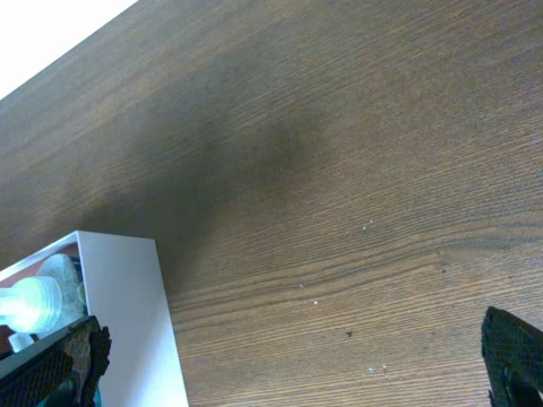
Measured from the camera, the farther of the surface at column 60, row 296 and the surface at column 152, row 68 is the surface at column 152, row 68.
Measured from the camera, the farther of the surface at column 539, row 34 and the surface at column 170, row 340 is the surface at column 170, row 340.
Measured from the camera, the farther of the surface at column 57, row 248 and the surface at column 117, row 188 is the surface at column 117, row 188.
